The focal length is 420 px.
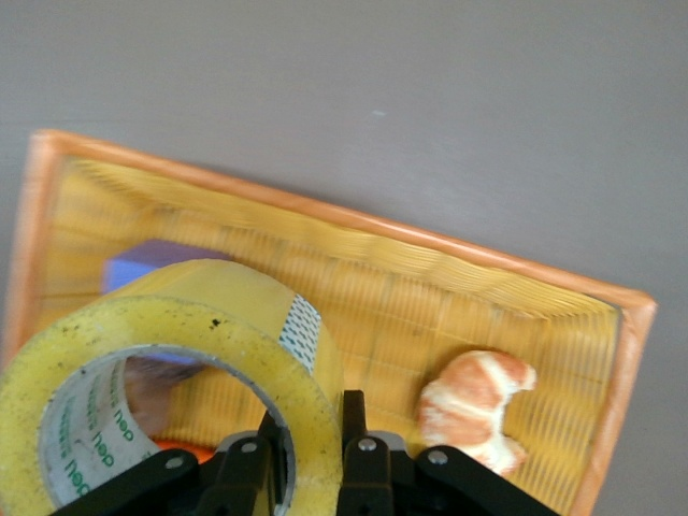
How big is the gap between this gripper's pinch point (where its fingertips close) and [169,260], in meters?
0.16

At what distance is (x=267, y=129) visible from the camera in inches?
12.20

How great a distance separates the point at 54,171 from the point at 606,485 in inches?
18.45

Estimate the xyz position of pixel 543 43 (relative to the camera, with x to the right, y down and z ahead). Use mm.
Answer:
(144, -158, 300)

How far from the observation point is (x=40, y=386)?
0.12 metres

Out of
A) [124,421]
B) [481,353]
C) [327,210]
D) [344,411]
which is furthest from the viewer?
[481,353]

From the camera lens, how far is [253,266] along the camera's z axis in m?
0.32

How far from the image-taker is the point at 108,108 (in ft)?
1.02

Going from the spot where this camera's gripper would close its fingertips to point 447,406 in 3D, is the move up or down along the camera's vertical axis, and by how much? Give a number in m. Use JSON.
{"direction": "down", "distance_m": 0.043}

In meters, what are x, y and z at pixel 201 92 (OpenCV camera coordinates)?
(-0.108, -0.124, 0.307)

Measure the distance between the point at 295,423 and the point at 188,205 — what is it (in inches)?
8.34

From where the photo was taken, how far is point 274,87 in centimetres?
30.6

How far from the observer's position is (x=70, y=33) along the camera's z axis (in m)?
0.30

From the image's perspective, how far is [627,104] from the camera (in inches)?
11.99

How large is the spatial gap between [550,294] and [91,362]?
0.25 metres

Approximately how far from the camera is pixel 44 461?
0.12m

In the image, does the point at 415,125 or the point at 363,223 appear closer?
the point at 363,223

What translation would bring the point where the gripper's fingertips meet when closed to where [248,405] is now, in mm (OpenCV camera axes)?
(-68, 58, 170)

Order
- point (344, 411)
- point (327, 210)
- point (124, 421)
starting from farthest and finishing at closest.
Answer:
1. point (327, 210)
2. point (124, 421)
3. point (344, 411)

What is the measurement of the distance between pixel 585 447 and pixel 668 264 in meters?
0.16

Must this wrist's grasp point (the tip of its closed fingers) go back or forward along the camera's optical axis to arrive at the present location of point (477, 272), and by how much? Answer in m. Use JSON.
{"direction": "forward", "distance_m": 0.103}

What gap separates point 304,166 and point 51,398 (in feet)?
0.76

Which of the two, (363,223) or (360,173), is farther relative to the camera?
(360,173)

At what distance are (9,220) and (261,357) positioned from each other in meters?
0.32

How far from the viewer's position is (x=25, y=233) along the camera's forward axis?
248 mm

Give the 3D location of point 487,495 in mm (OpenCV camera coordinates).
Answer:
(32, 54, 94)
